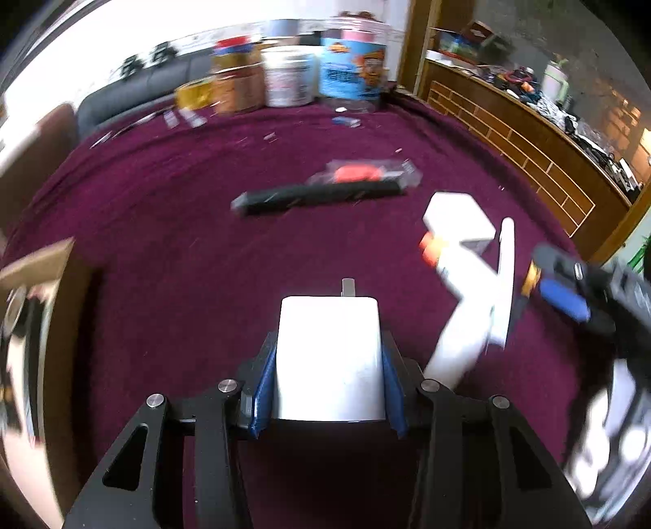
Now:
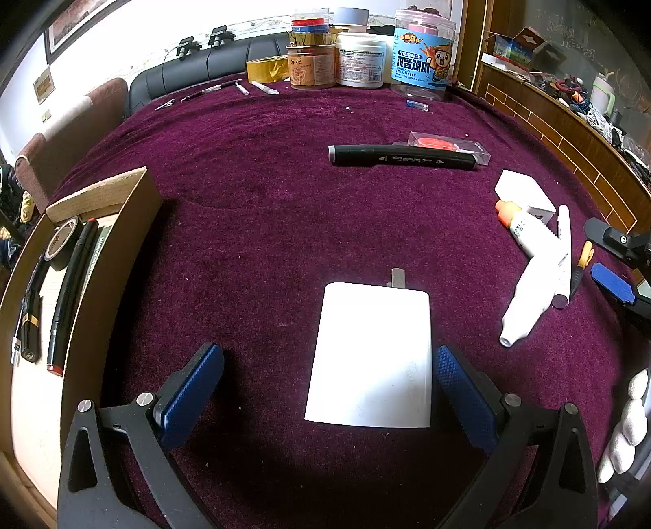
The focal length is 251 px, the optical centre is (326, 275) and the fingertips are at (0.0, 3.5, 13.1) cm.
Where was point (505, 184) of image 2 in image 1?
[434, 213]
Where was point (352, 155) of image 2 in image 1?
[260, 206]
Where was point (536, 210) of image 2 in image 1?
[468, 242]
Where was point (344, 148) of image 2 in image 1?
[251, 200]
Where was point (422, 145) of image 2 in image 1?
[339, 179]
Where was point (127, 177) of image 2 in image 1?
[56, 254]
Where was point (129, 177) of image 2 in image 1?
[58, 254]
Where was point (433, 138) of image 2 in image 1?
[356, 165]
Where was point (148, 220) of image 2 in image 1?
[82, 295]
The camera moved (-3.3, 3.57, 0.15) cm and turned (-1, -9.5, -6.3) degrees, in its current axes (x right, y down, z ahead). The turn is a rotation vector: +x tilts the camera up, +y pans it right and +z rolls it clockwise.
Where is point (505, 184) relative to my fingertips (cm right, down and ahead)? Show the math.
Same point in image 1: (434, 213)
Lens distortion: too large to triangulate
Depth ≈ 16.5 cm
Right of the camera ≈ 15.5 cm
Down from the camera ≈ -7.9 cm
From the fingertips = (right, down, depth) - fingertips = (15.5, -7.9, 16.5) - (0.0, 3.5, 13.1) = (15.5, -11.4, 3.4) cm
Would the fingertips close on that exact spot? no
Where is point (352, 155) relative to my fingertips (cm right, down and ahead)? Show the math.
Same point in image 1: (260, 206)
Lens distortion: too large to triangulate
Depth ≈ 18.6 cm
Right of the camera ≈ 2.1 cm
Down from the camera ≈ -9.7 cm
From the fingertips = (right, down, depth) - fingertips = (2.1, -9.7, 18.6) - (0.0, 3.5, 13.1) = (2.1, -13.2, 5.5) cm
Would the fingertips close on that exact spot? no
